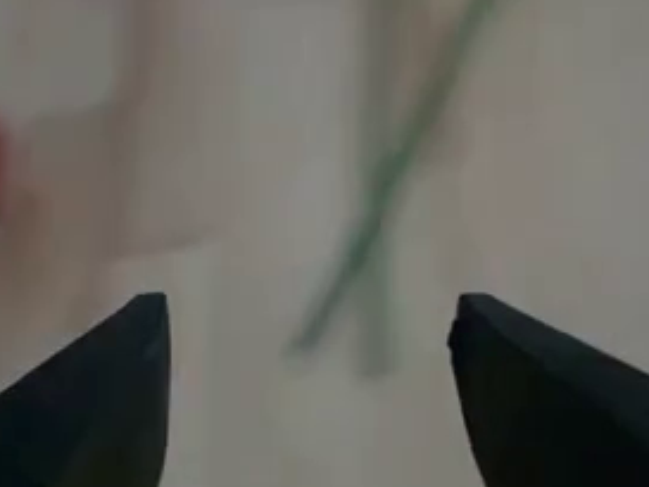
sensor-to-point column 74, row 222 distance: 29.5 cm
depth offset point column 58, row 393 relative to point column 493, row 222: -19.1 cm
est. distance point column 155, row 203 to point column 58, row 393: 22.6 cm
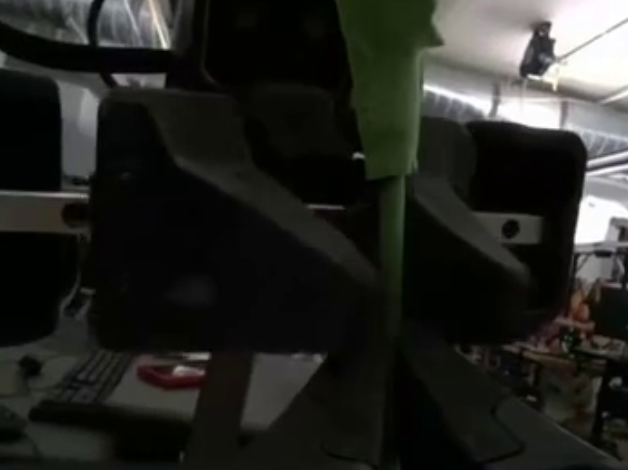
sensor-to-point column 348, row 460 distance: 5.8 cm
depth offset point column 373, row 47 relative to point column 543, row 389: -440.1 cm
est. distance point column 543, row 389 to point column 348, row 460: 492.6 cm
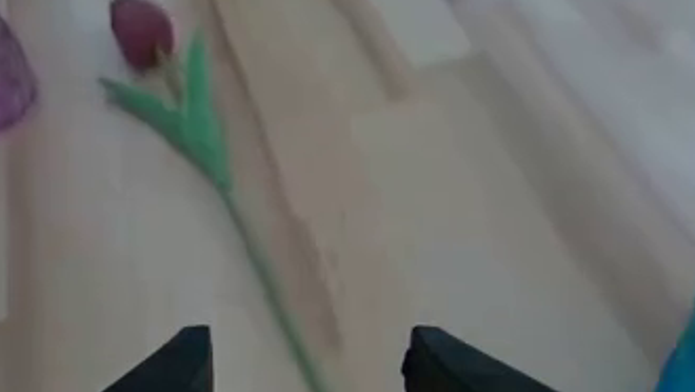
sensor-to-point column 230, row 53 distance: 40.8 cm
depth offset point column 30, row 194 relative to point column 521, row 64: -6.8 cm
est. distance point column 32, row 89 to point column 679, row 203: 33.9 cm
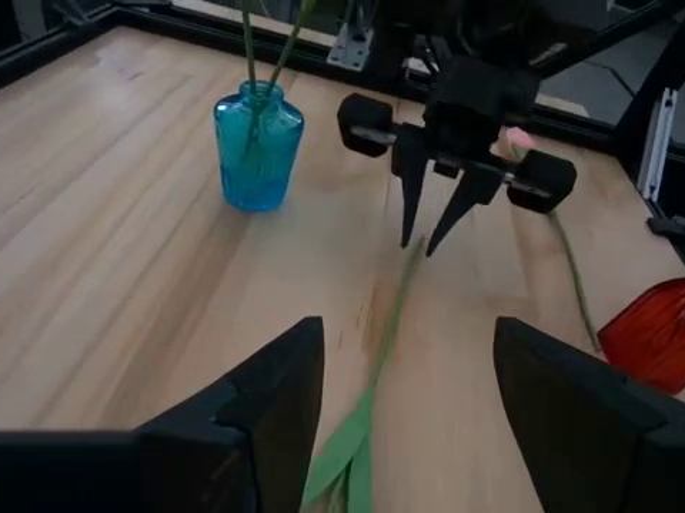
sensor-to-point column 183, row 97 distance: 52.3 cm
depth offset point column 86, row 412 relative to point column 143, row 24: -38.2 cm
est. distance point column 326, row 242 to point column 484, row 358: 15.6 cm
